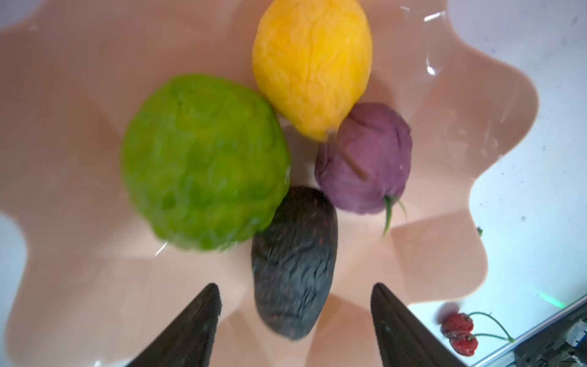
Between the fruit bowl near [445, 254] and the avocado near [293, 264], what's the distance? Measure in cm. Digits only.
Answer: 10.1
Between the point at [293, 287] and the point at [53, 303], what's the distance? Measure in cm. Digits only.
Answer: 11.1
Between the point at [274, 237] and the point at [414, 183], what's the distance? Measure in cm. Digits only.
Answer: 9.8
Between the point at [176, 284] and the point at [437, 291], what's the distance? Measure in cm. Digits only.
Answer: 17.0
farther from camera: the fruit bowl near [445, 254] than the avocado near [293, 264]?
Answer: Yep.
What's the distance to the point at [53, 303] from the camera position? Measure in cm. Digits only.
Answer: 9.4
